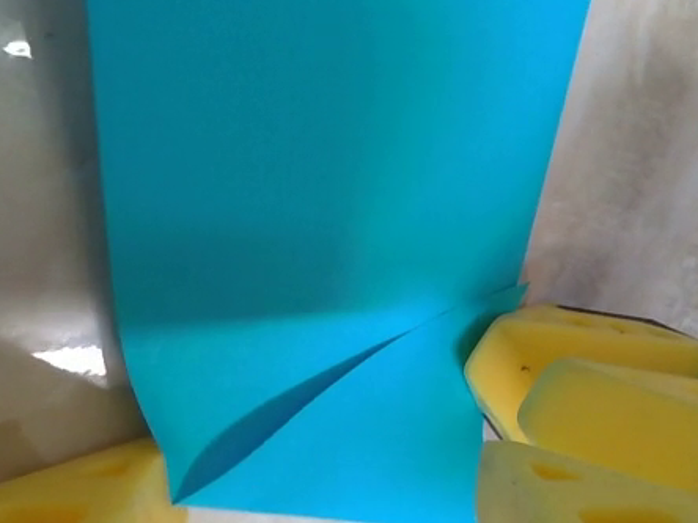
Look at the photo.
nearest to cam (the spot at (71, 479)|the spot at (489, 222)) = spot at (71, 479)
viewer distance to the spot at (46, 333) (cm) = 7.3
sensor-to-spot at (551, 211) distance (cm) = 15.2
